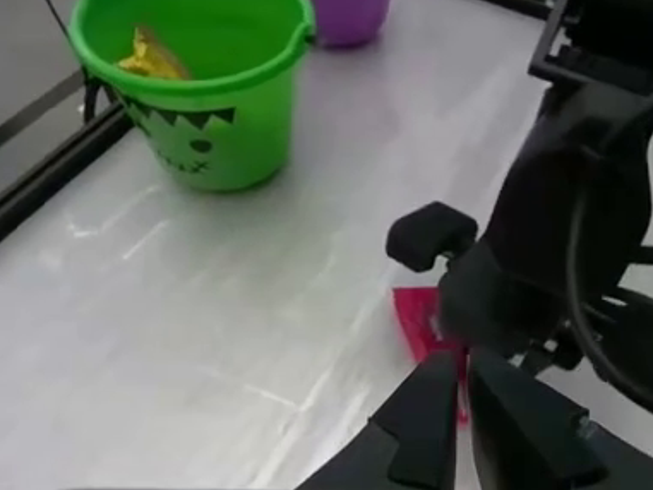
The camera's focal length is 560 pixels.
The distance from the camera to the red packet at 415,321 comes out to 41 centimeters.
